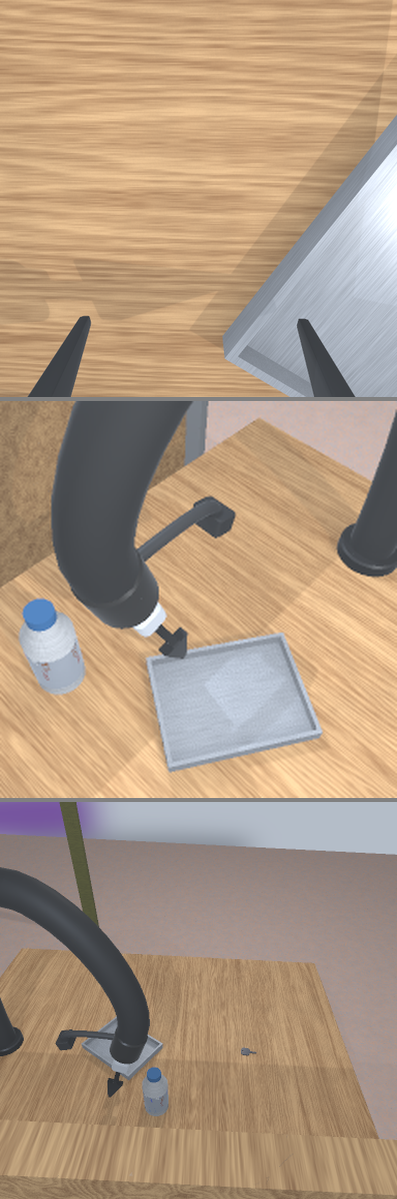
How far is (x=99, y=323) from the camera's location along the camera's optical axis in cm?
16.5

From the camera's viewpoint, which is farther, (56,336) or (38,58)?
(56,336)

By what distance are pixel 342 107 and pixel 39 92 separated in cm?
14.3

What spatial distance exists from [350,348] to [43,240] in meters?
0.177

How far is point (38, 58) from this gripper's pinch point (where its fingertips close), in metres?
0.140

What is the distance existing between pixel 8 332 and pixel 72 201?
0.289 feet

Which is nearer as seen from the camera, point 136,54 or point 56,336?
point 136,54

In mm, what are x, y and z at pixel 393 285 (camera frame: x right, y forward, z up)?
(103, 154, -46)

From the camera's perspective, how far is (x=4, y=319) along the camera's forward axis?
0.165m

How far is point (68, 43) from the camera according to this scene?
133 mm

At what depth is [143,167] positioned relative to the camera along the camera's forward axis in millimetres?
145

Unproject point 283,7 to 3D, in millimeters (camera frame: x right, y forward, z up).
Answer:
(37, 129, 84)

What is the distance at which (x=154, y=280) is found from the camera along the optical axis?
158 millimetres

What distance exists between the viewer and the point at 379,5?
5.06 inches

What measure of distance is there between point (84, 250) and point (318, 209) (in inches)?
4.83

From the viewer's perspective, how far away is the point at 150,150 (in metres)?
0.143

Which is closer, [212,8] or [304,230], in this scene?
[212,8]

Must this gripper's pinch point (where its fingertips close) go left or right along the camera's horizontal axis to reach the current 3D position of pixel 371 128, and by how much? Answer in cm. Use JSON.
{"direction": "right", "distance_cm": 8.4}

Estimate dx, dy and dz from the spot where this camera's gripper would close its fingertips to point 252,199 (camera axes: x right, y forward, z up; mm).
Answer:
(29, 15, 55)

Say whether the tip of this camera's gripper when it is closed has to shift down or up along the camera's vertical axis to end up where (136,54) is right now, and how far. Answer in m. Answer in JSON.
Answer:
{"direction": "up", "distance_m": 0.121}

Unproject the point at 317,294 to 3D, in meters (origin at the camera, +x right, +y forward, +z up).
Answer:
(0.063, 0.156, -0.051)

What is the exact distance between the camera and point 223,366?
0.557 ft

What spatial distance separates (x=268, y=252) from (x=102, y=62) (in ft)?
0.404

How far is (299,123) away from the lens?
14.0cm

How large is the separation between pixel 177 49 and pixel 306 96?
0.209 feet
